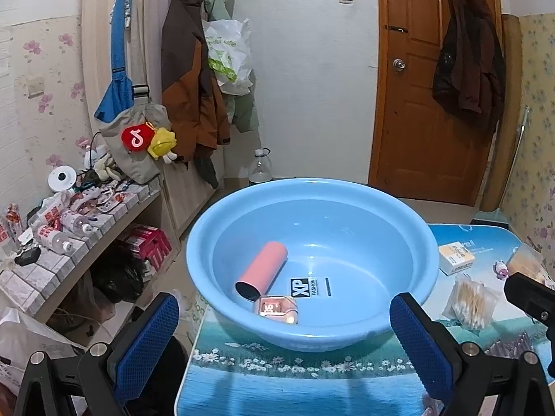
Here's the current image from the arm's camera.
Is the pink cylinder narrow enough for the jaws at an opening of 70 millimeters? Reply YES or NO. YES.
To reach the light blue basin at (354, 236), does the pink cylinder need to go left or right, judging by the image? right
